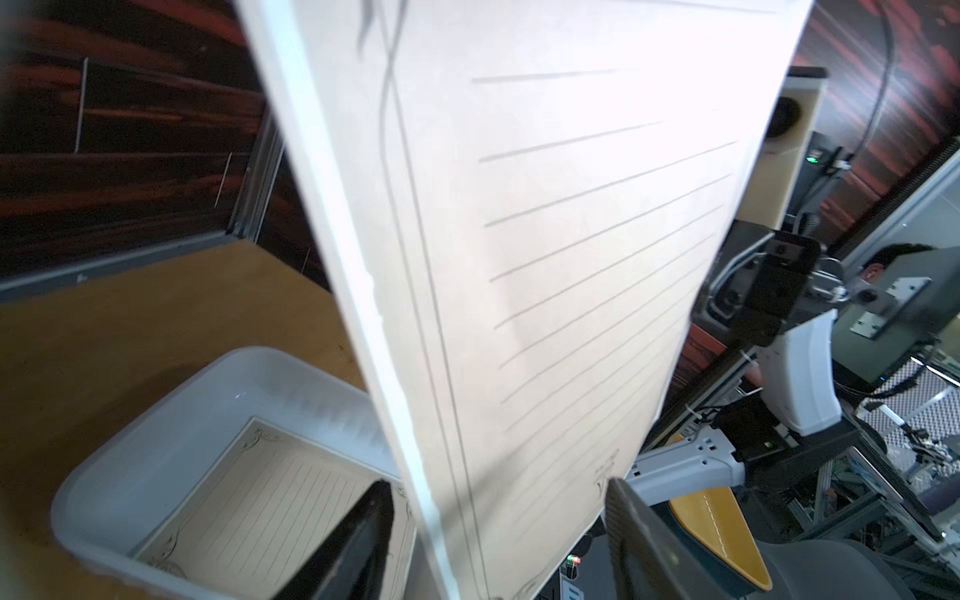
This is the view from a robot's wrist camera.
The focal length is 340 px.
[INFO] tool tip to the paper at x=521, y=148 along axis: 0.007 m
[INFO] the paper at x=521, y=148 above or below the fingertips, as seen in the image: above
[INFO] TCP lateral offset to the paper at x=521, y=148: right: 0.006 m
